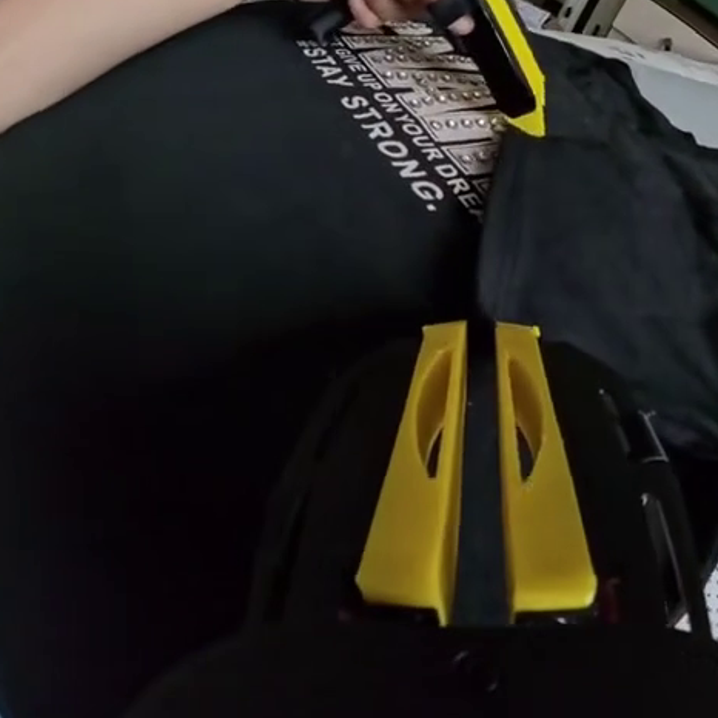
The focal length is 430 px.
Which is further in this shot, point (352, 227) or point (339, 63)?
point (339, 63)

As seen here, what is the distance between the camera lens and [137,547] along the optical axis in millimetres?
142

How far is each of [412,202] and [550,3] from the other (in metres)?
2.78

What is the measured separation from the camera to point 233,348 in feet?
0.59

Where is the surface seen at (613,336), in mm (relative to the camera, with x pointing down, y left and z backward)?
(-11, -132, -199)

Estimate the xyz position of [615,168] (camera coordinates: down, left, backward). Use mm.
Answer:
(-150, -192, -275)

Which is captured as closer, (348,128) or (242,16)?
(348,128)

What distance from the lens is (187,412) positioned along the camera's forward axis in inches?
6.54

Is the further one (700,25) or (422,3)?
(700,25)

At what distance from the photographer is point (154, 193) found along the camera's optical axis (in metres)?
0.21

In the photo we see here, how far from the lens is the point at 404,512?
0.07 meters

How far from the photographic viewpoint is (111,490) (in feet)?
0.49

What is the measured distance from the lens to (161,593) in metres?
0.14

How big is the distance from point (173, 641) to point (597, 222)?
30.5cm

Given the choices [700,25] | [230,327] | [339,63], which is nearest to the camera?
[230,327]

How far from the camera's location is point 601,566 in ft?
0.18

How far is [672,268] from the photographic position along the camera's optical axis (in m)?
0.23

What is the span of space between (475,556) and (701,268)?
25.7 centimetres

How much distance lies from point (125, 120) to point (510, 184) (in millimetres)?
245

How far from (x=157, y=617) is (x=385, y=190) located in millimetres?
224

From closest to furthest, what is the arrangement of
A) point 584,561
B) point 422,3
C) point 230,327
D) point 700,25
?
point 584,561
point 230,327
point 422,3
point 700,25

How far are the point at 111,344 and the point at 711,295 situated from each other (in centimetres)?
34.2

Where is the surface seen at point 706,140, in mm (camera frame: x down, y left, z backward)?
(-280, -418, -379)
